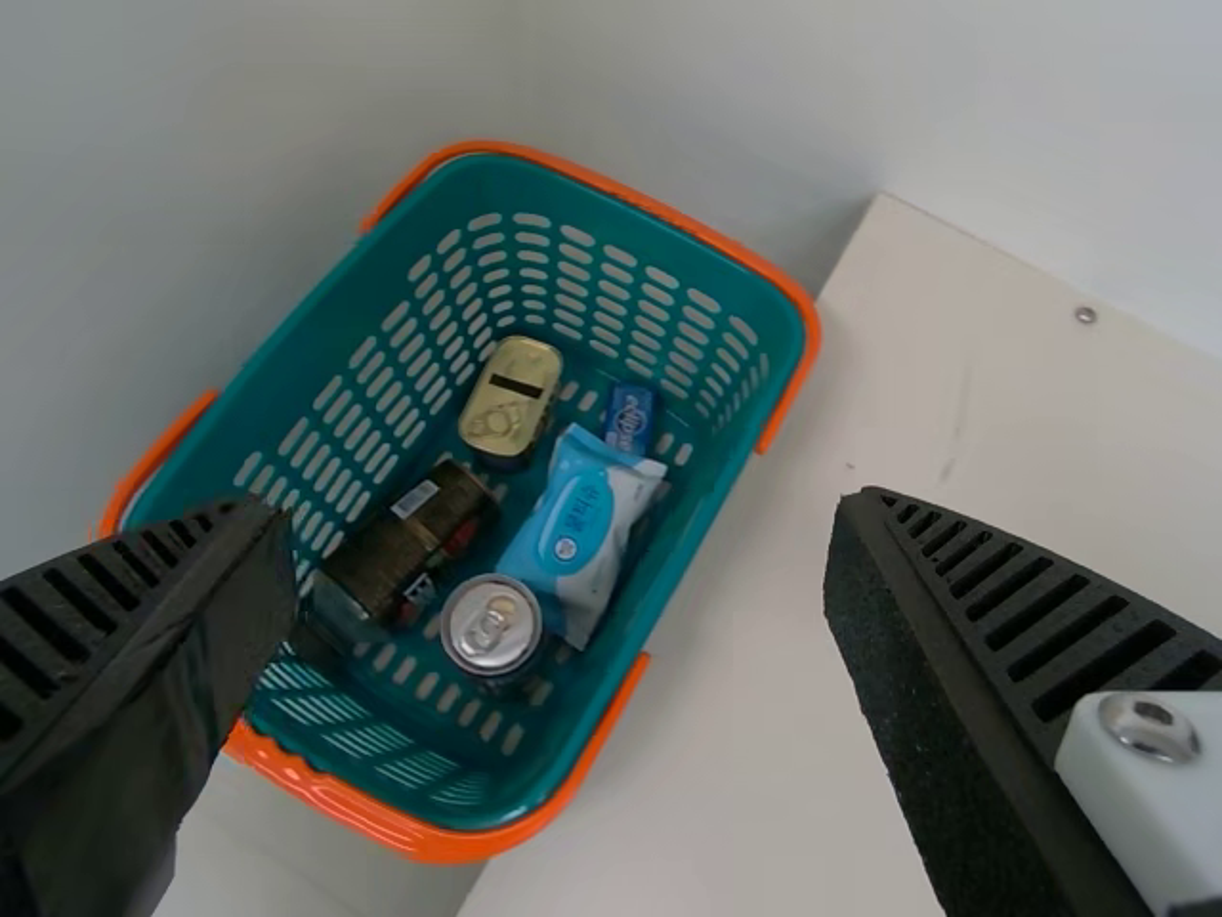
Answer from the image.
Please say whether the can at pixel <489, 616> is narrow enough for gripper fingers that open to 3 centimetres.
A. Yes
B. No
Answer: B
Say whether the can at pixel <489, 616> appears up or down from the basket at pixel <503, 239> in the image.
A. down
B. up
Answer: A
